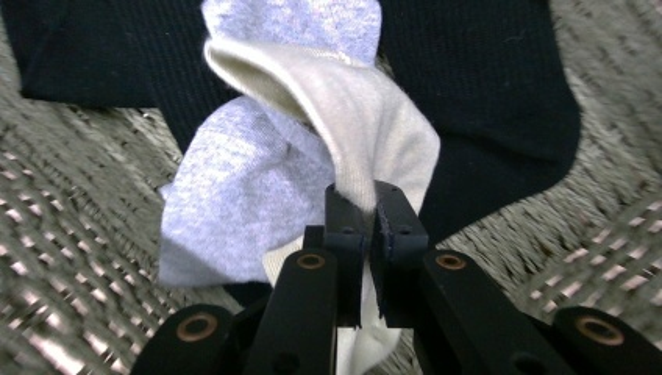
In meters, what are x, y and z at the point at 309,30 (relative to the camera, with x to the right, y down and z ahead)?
(-0.008, -0.063, 0.135)

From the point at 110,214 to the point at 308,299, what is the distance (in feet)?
0.512

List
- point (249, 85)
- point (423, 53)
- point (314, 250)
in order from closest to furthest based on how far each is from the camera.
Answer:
1. point (314, 250)
2. point (249, 85)
3. point (423, 53)

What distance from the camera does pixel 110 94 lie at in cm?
14.9

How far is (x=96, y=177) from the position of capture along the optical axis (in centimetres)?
16.9

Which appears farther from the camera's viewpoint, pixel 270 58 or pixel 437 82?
pixel 437 82

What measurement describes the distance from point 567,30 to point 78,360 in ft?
0.758

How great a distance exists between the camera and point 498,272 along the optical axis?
168 mm

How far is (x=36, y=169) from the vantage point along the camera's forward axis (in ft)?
0.537

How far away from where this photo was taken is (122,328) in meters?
0.136

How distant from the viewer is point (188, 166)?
0.138 meters

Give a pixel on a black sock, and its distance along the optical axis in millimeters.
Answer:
[486, 80], 144 millimeters

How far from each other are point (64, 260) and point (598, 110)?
240 millimetres

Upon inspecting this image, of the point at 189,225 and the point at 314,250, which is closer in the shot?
the point at 314,250

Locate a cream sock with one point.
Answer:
(375, 117)

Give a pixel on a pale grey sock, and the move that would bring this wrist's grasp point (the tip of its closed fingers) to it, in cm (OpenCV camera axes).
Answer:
(242, 194), offset (-4.4, -0.4, 2.3)

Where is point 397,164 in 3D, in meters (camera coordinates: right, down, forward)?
(0.024, -0.008, 0.124)

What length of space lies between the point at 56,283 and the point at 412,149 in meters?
0.145

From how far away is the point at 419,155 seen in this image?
5.17 inches

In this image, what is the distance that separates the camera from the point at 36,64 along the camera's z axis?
0.464 ft
